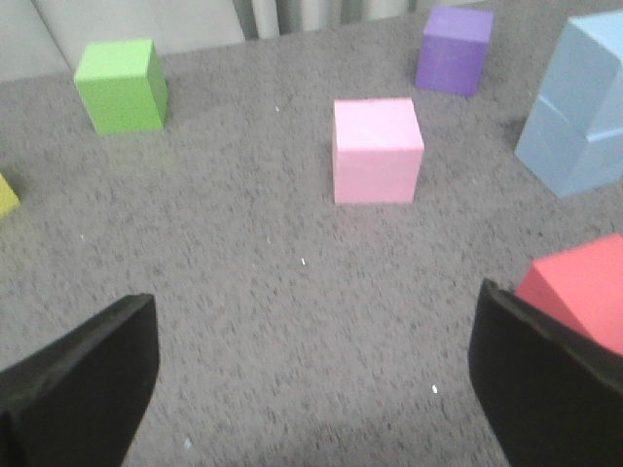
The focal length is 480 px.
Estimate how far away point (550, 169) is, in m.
0.381
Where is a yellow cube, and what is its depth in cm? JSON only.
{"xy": [10, 201], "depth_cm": 38.2}
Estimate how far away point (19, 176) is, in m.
0.412
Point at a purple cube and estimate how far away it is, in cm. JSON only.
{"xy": [458, 33], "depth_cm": 44.2}
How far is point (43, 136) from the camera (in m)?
0.448
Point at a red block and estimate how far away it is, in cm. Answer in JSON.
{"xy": [574, 286], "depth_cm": 25.8}
